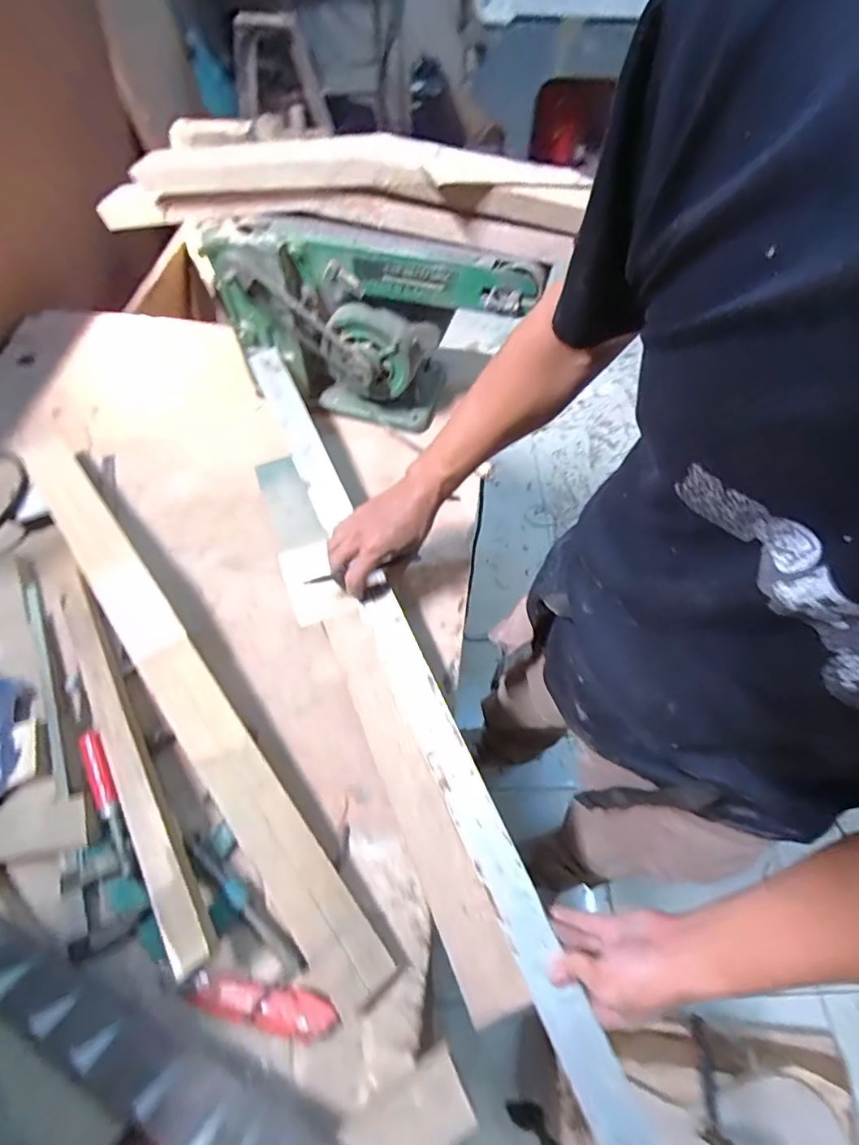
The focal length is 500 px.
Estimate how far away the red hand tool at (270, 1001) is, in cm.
46.0
